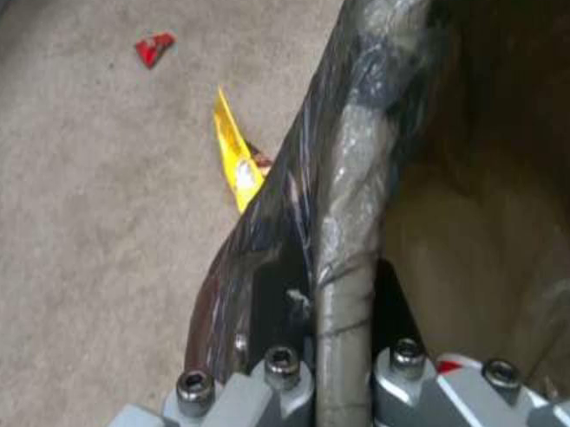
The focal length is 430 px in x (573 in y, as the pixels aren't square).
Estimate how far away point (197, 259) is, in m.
0.498
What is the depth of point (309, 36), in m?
0.732
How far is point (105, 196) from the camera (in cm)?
54.6
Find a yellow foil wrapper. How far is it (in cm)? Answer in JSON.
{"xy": [235, 163], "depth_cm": 54.2}
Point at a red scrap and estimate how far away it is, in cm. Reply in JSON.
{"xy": [153, 48], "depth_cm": 69.7}
